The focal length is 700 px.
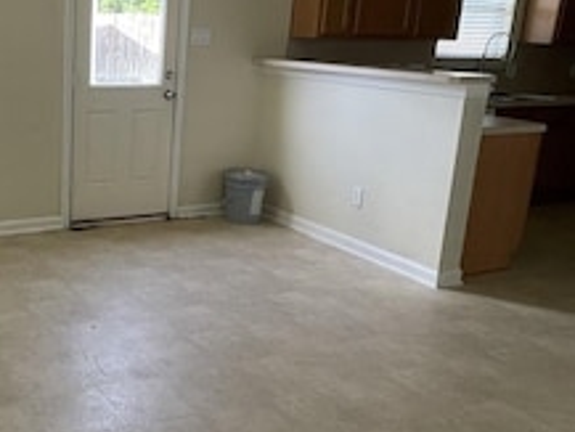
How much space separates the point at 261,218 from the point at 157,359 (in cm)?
255

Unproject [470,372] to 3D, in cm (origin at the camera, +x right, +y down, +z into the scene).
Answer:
(73, 68, 343)

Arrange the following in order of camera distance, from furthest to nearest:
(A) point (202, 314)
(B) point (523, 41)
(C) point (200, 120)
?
(B) point (523, 41), (C) point (200, 120), (A) point (202, 314)

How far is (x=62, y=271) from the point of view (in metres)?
3.96

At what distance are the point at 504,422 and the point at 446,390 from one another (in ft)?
0.84

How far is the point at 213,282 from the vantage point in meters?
4.11

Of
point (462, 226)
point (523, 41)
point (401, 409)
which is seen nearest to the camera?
point (401, 409)

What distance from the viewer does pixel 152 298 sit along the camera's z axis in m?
3.76

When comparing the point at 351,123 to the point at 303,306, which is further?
the point at 351,123

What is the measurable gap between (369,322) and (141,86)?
2303 mm

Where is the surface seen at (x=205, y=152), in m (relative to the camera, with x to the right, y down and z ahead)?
(-0.65, -0.49, 5.38)

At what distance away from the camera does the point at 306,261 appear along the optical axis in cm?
470

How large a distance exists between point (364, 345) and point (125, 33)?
2658 millimetres

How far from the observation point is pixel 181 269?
4.26 m

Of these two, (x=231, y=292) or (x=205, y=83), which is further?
(x=205, y=83)

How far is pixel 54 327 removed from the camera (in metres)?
3.22

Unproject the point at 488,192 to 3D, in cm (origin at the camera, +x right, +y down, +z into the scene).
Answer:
(109, -15, 461)

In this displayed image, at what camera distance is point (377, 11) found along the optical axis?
220 inches

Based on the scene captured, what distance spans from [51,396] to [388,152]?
108 inches

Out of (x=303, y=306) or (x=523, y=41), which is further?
(x=523, y=41)

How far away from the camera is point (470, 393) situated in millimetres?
3232

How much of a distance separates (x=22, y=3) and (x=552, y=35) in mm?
4901

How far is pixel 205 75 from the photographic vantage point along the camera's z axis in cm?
521
